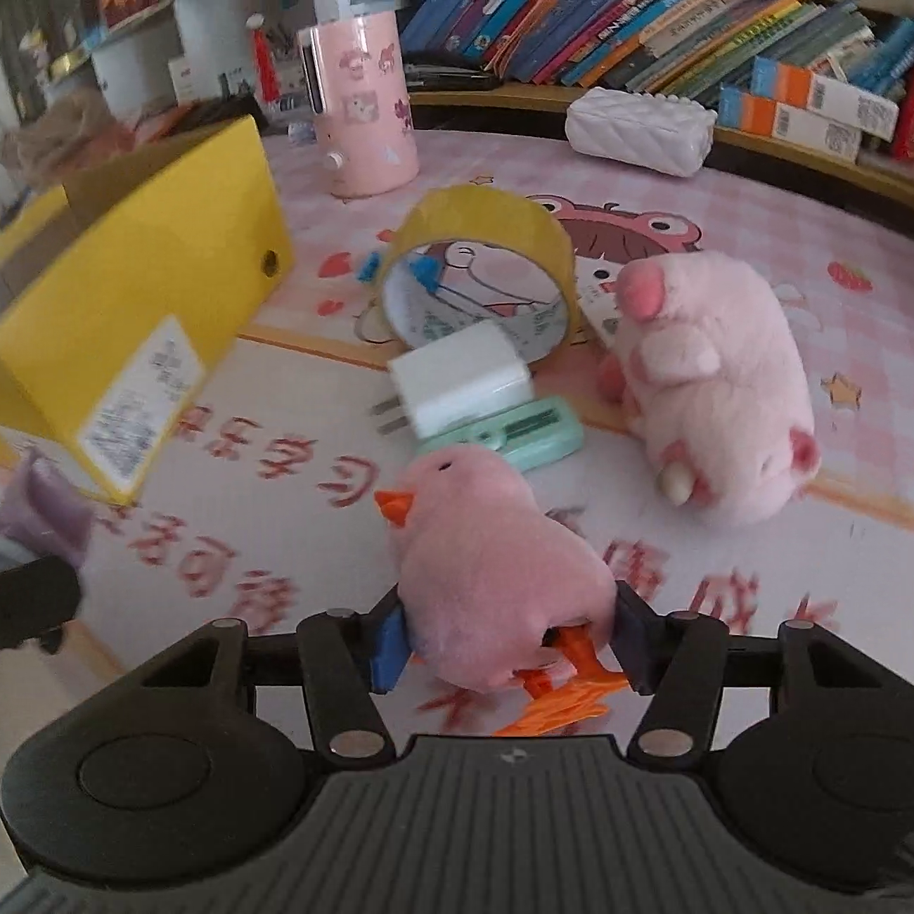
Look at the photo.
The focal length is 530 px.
Q: If a cursor moved straight across the picture from left to right, would it pass the white charger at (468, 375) before the white quilted pouch?
A: yes
Q: In image pixel coordinates, with x growing rightward, does the white quilted pouch have a larger x value than the white charger?
A: yes
Q: After exchanging the two side halves of this picture, would the right half contain the part of the yellow cardboard box at (121, 287)?
A: yes
Q: Reading the image from its top edge downward, does the white quilted pouch come after the white charger?
A: no
Q: Turning the photo upside down by flipping it top to bottom, on which side would the yellow cardboard box at (121, 287) appear, right or left?
A: left
